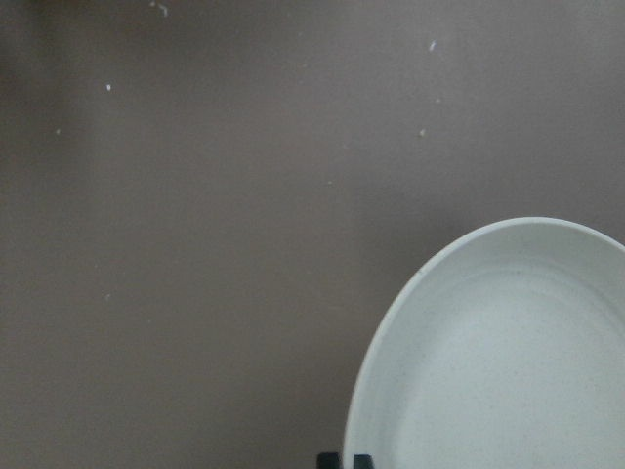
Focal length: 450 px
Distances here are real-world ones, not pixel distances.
Pixel <227, 276> and pixel <221, 313> sit about 1.9cm from each other.
Pixel <346, 291> and pixel <604, 42> sit about 25.8cm from each other.
Pixel <4, 316> and pixel <184, 153> sit about 11.5cm from each other.
